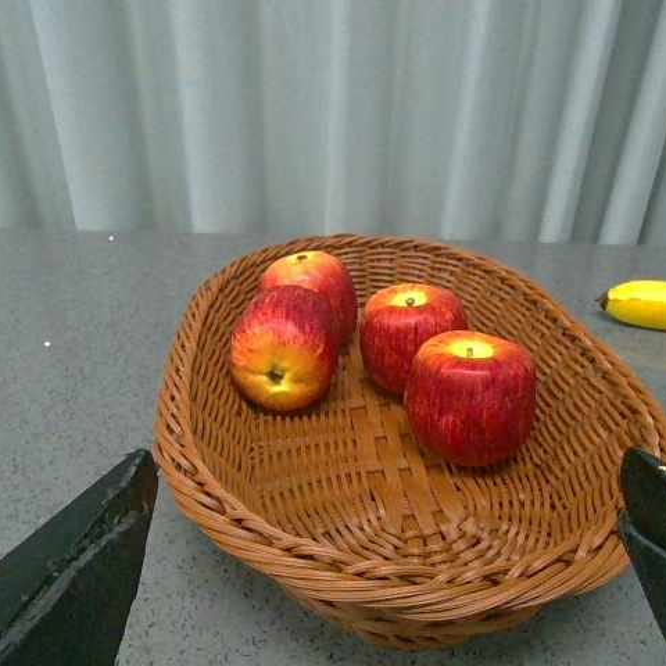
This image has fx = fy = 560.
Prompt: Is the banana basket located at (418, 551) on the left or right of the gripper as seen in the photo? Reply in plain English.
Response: The banana basket located at (418, 551)? right.

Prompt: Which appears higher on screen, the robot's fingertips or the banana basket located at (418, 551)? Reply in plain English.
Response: The robot's fingertips are higher in the camera image.

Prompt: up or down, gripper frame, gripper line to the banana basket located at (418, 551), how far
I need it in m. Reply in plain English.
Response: 0.143 m down relative to the gripper axis.

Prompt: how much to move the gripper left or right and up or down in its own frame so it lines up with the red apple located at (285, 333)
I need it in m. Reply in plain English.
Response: Shift 0.033 m left and 0.082 m down.

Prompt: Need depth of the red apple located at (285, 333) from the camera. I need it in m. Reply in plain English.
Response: About 0.311 m from the camera.

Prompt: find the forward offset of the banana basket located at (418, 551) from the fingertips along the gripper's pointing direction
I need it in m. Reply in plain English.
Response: It's 0.095 m.

